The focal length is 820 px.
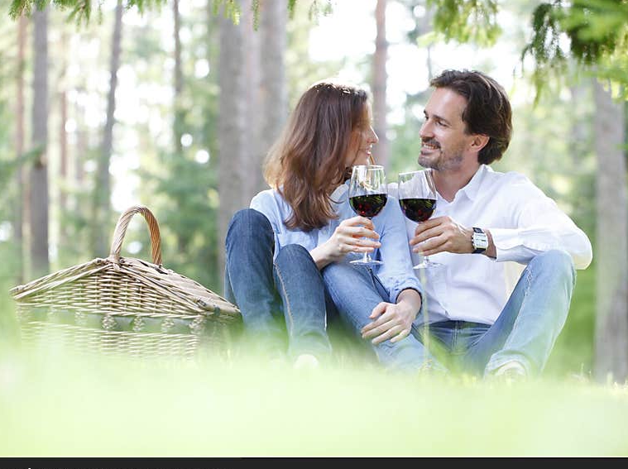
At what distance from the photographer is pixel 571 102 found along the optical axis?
22.5 meters

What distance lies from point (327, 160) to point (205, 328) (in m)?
0.93

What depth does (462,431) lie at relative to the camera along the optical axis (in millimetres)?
1521

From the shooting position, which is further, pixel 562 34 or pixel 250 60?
pixel 250 60

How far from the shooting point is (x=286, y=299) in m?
3.07

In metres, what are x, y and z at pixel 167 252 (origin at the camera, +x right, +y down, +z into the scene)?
(-2.67, 0.33, 15.02)

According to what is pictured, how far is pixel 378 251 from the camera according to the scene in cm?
347

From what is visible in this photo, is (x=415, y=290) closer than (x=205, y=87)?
Yes

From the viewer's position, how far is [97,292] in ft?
10.3

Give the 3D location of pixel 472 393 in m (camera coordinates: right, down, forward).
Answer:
(0.38, 0.38, 1.94)

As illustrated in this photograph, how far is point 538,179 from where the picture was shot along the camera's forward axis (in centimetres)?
1955

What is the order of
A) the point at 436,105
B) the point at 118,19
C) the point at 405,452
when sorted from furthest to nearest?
the point at 118,19 → the point at 436,105 → the point at 405,452

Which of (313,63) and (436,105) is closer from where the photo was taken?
(436,105)

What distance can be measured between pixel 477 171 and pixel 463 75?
478 mm

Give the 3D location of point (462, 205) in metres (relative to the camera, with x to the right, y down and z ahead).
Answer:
(0.68, -0.13, 3.72)

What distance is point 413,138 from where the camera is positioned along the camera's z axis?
1809cm

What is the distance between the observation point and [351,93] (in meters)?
3.65

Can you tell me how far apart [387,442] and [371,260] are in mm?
1573

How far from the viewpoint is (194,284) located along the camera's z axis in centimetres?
336

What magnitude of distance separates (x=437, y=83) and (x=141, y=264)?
170 cm

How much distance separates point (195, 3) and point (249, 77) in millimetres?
9396

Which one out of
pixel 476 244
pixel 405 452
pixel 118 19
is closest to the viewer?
pixel 405 452

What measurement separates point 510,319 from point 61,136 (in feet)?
76.8
